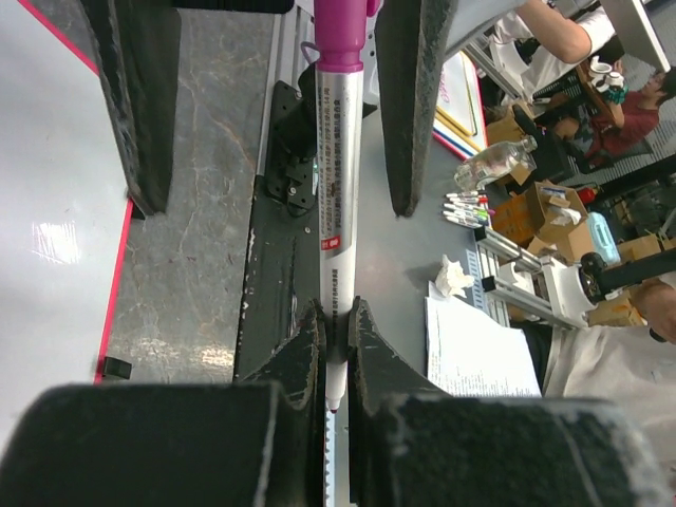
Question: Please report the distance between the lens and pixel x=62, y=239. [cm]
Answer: 30 cm

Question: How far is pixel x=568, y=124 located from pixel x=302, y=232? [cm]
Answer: 353 cm

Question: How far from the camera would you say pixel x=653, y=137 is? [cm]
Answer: 355 cm

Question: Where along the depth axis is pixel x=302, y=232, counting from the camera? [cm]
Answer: 54 cm

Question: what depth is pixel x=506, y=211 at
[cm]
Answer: 258 cm

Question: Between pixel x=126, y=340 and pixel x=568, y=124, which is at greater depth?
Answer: pixel x=568, y=124

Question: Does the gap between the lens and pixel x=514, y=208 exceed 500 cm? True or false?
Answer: false

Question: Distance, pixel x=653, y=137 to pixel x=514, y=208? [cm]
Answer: 205 cm

